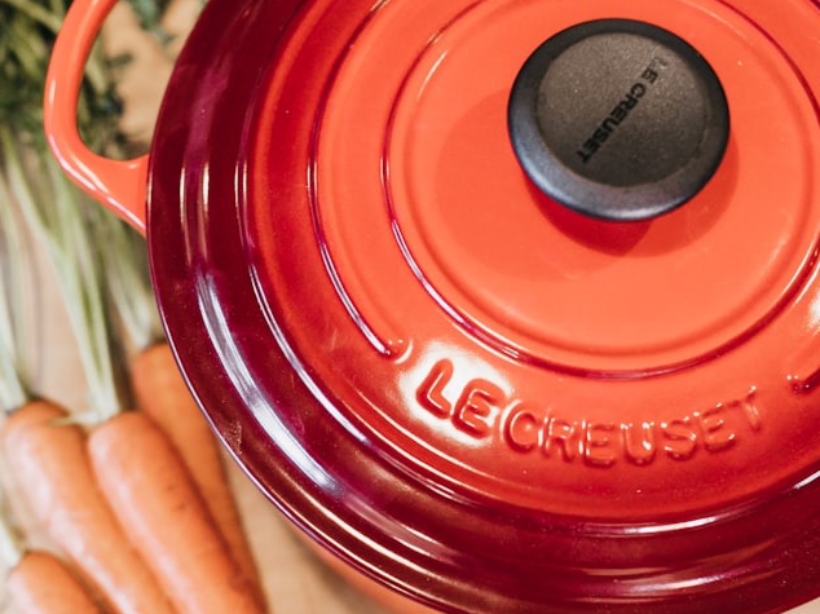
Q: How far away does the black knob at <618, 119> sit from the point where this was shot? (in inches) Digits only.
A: 11.5
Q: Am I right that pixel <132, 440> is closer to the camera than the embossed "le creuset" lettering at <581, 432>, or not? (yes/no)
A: No.
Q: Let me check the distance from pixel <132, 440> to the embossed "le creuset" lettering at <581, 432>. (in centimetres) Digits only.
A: 19.3
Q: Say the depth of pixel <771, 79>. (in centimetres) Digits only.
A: 32.1
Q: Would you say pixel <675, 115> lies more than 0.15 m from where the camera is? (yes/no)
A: Yes.
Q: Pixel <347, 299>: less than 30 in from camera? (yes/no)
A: Yes.
